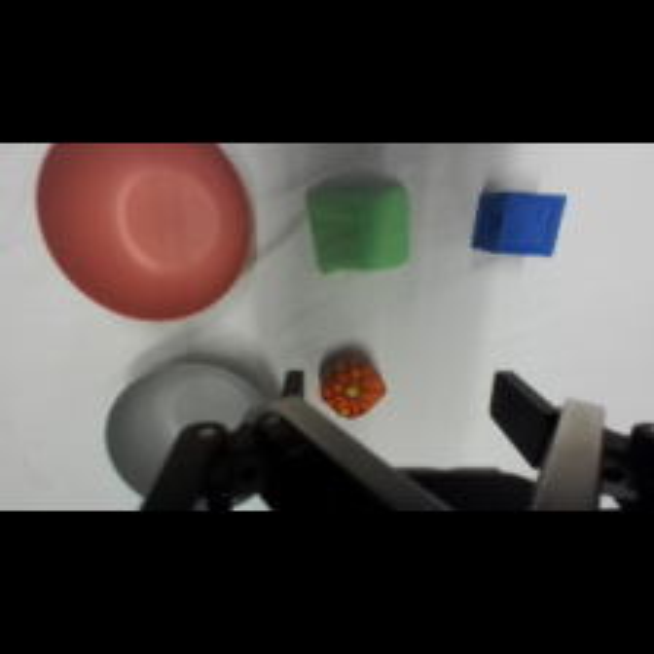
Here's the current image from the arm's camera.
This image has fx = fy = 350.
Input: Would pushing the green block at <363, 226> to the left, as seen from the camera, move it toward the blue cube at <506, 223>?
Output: No.
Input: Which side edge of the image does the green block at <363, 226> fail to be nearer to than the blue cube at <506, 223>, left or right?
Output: Right.
